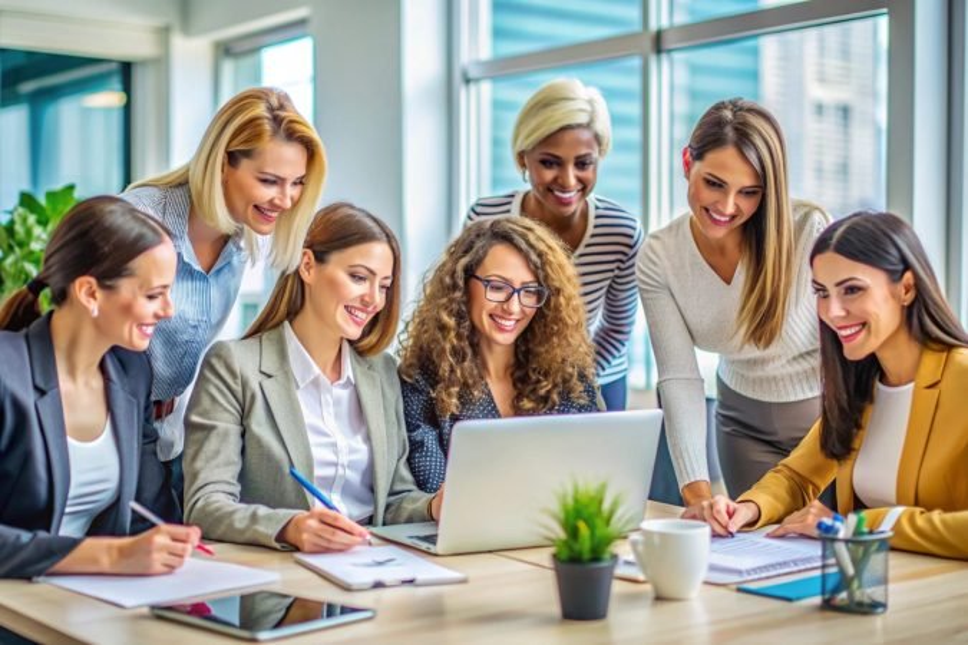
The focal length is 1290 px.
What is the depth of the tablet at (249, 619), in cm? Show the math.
Edge pixels: (151, 609), (374, 616)
Real span: about 27.5 cm
Span in pixels = sqrt((374 - 151)^2 + (616 - 609)^2) = 223 px
Distance from the camera = focal length * real span / span in pixels = 1290 * 27.5 / 223 = 159.1 cm
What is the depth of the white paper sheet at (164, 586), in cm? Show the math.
Edge pixels: (40, 579), (278, 576)
Real span: about 32.2 cm
Span in pixels = sqrt((278 - 40)^2 + (579 - 576)^2) = 238 px
Distance from the camera = focal length * real span / span in pixels = 1290 * 32.2 / 238 = 174.5 cm
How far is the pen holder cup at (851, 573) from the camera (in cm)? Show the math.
Edge pixels: (861, 534), (861, 614)
Real span: about 10.4 cm
Span in pixels = 614 - 534 = 80 px
Distance from the camera = focal length * real span / span in pixels = 1290 * 10.4 / 80 = 167.7 cm
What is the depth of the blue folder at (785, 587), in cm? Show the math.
Edge pixels: (738, 590), (822, 577)
Real span: about 11.6 cm
Span in pixels = sqrt((822 - 738)^2 + (590 - 577)^2) = 85 px
Distance from the camera = focal length * real span / span in pixels = 1290 * 11.6 / 85 = 176.0 cm
